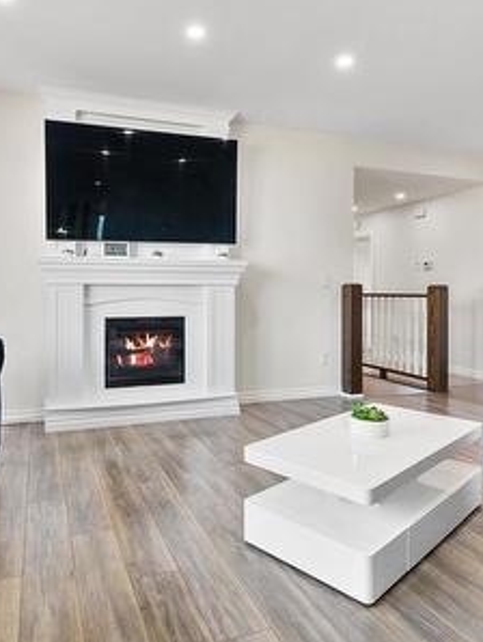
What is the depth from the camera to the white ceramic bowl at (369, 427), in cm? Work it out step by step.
Edges: (349, 426), (389, 429)
Physical size across the line of sight ~ 17.7 cm
Size in the image = sqrt((389 - 349)**2 + (429 - 426)**2) = 40 px
Focal length ~ 480 px
Depth = focal length * physical size / size in the image = 480 * 17.7 / 40 = 212.4 cm
